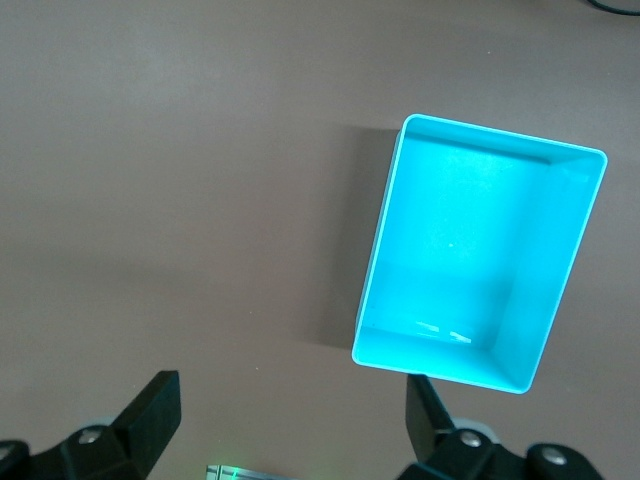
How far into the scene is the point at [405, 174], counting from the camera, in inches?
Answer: 21.8 in or so.
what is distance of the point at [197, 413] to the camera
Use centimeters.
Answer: Maybe 65.2 cm.
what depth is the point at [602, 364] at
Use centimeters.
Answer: Roughly 60.4 cm.
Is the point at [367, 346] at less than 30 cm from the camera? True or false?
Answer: false
